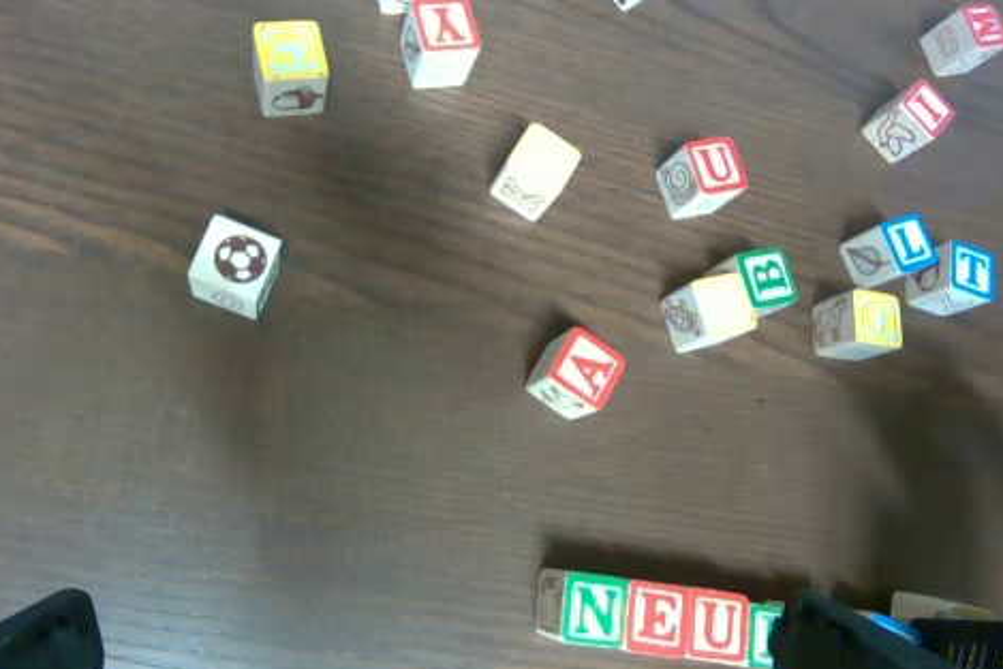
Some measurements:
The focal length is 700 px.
**Question:** If the wooden cube at (x=289, y=50) were pushed a little toward the left edge of the frame, would it get farther from the centre?
[A] no [B] yes
**Answer:** [B] yes

**Question:** Which way should I slide the picture under the crop box to centre the wooden cube at (x=289, y=50), left or right?
[A] left [B] right
**Answer:** [B] right

**Question:** Relative to the J-marked block at (x=234, y=270), is steering to the right a move toward or away from it?
[A] toward [B] away from
**Answer:** [B] away from

